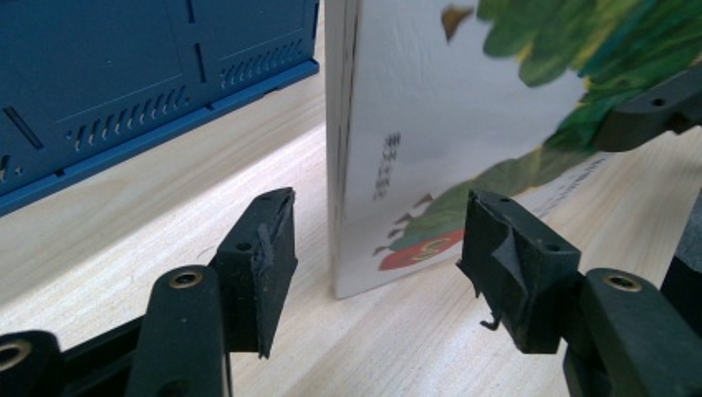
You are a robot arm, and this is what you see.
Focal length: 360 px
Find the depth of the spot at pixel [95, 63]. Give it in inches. 6.0 inches
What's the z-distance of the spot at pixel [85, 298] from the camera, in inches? 5.9 inches
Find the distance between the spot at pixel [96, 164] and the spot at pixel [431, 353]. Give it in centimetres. 18.7 centimetres
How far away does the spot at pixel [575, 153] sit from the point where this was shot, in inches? 5.5 inches
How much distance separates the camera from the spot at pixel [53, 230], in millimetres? 164 millimetres
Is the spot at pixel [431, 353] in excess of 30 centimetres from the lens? No
